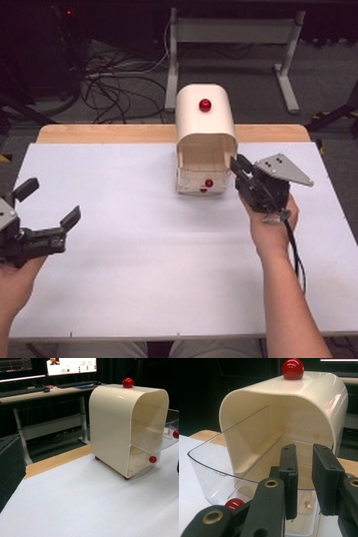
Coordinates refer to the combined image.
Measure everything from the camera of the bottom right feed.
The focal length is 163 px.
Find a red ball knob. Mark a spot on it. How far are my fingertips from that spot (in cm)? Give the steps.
Where the fingertips would meet: at (299, 456), depth ≈ 11.2 cm
Red ball knob: at (292, 368), depth ≈ 18.0 cm
Forward = object depth - fingertip depth = 18.0 - 11.2 = 6.8 cm
Right of the fingertips ≈ -0.2 cm
Down from the fingertips ≈ -9.4 cm
Straight-line distance = sqrt(forward^2 + right^2 + down^2) = sqrt(6.8^2 + (-0.2)^2 + (-9.4)^2) = 11.6 cm
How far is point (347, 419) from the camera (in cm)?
158.7
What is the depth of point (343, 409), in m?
0.195
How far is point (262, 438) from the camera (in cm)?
26.6
